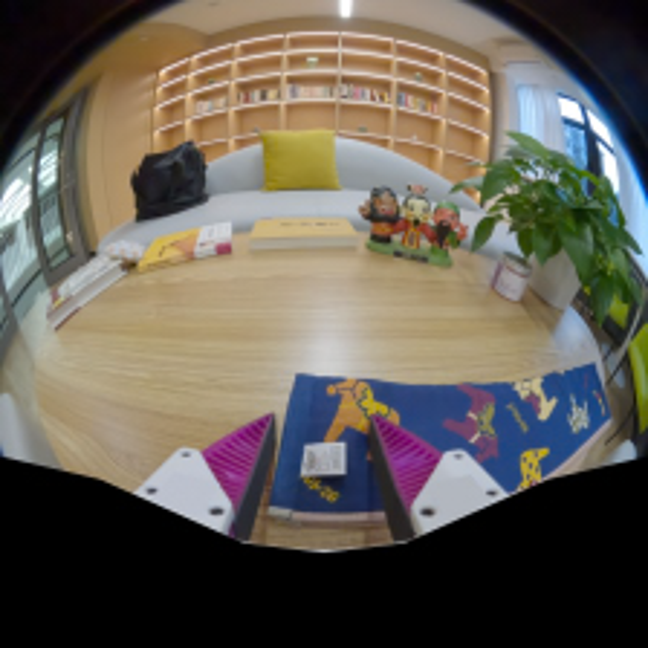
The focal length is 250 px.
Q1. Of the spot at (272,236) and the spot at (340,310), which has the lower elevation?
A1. The spot at (340,310).

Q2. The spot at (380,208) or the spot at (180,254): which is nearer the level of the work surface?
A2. The spot at (180,254).

